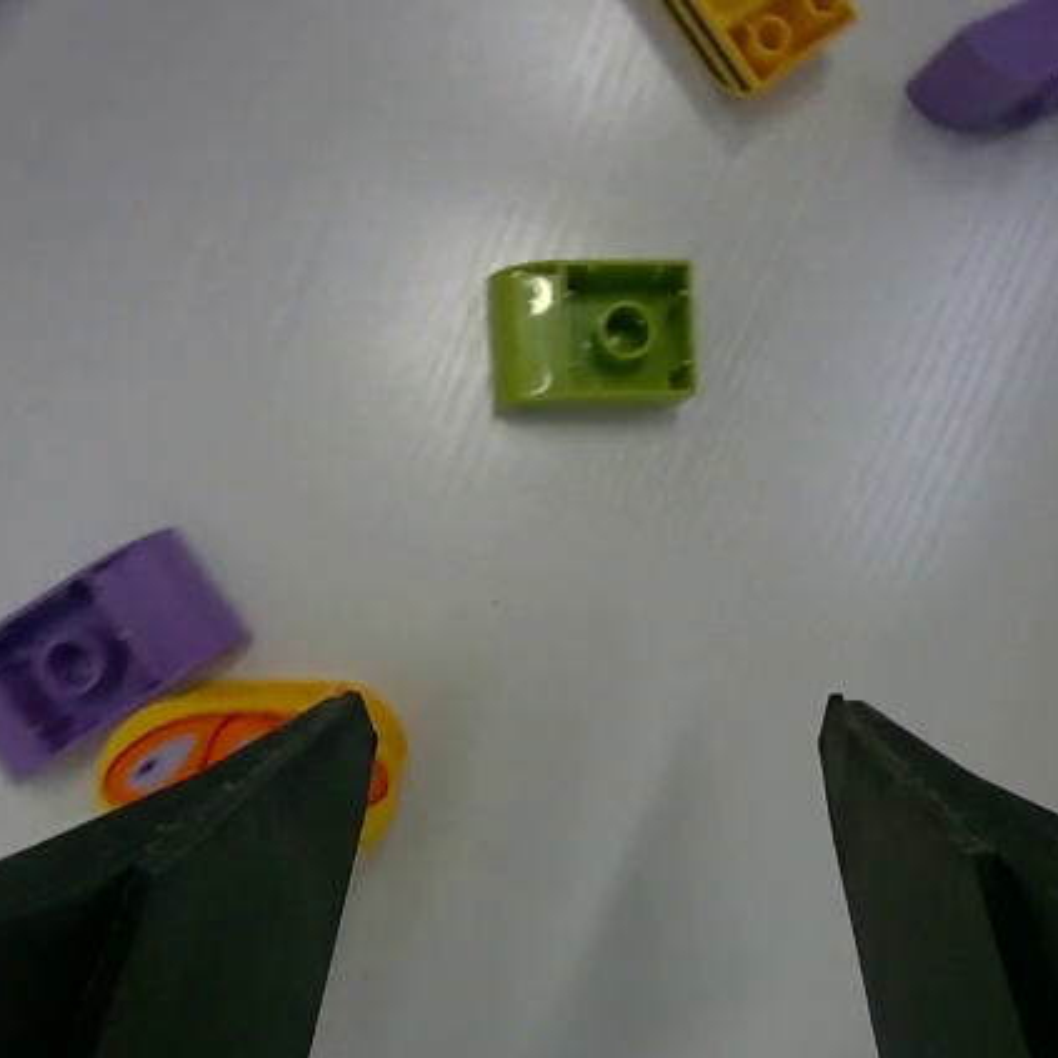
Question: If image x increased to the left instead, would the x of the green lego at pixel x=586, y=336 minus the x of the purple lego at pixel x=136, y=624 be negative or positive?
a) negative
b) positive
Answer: a

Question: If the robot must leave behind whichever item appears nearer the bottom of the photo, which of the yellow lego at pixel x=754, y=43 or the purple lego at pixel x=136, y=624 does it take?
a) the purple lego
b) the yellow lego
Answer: b

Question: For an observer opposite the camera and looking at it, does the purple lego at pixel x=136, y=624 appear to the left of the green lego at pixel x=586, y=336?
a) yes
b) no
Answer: b

